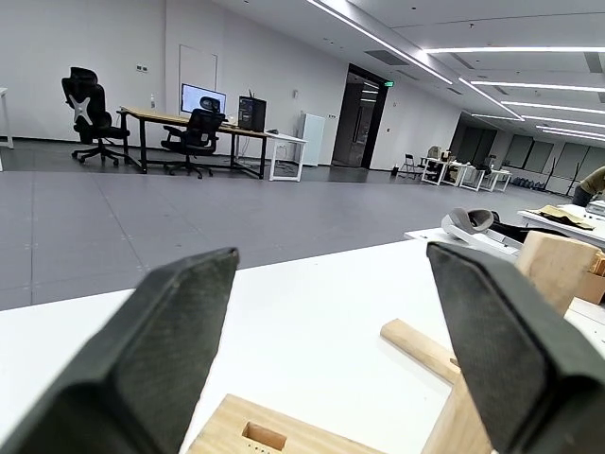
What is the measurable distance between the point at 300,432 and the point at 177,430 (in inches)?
8.23

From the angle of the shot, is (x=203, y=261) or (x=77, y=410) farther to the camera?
(x=203, y=261)

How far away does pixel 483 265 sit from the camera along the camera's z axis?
0.224 feet

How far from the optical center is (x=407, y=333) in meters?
0.401

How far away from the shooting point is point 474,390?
0.072 meters

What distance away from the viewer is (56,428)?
0.138 feet

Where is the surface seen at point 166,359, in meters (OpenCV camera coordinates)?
(-0.032, 0.025, 0.061)

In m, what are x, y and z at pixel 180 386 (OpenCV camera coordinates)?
(-0.032, 0.033, 0.066)

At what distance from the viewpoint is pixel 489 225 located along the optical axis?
97.2 centimetres

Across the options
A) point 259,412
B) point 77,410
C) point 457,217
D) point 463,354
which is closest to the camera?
point 77,410

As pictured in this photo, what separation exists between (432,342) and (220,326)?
0.369 meters

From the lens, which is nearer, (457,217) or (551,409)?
(551,409)

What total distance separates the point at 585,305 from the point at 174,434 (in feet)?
3.108

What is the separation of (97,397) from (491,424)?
7.9cm

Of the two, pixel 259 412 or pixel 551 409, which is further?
pixel 259 412

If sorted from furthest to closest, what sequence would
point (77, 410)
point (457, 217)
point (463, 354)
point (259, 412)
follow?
point (457, 217)
point (259, 412)
point (463, 354)
point (77, 410)

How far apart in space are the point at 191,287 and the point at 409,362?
379 mm

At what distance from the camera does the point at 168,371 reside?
6.1 cm

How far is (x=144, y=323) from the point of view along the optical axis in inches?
2.18

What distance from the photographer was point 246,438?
228 mm

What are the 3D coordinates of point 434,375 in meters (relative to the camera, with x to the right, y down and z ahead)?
(0.148, 0.172, 0.367)

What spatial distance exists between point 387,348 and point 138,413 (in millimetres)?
388

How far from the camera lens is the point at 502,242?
3.161 feet
